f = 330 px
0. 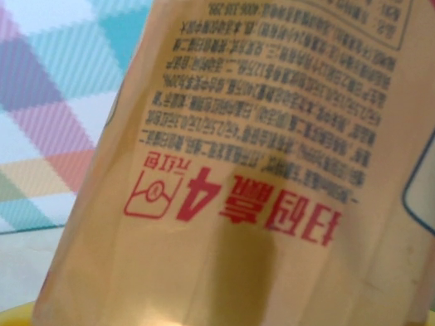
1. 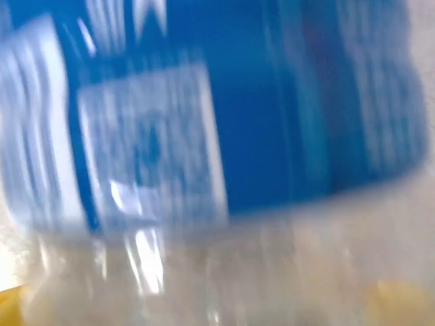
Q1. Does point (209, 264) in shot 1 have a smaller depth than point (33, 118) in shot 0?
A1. Yes.

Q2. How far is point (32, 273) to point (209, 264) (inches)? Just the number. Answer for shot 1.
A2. 2.1

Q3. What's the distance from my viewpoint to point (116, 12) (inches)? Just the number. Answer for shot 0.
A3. 13.2

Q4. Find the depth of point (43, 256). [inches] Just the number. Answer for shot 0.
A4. 22.1

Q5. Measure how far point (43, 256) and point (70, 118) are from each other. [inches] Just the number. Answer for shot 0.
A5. 11.3

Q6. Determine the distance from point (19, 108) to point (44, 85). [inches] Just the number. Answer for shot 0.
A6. 2.2

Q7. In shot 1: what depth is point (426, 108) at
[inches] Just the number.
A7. 3.7

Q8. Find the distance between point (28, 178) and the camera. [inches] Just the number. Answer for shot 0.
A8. 20.4

